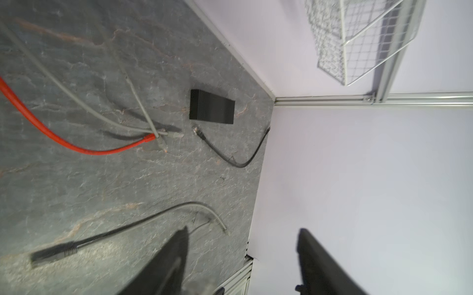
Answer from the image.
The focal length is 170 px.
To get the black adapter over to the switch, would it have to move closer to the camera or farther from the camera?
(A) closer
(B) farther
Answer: B
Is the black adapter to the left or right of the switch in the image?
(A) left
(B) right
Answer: A
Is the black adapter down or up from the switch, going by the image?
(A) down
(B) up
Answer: A
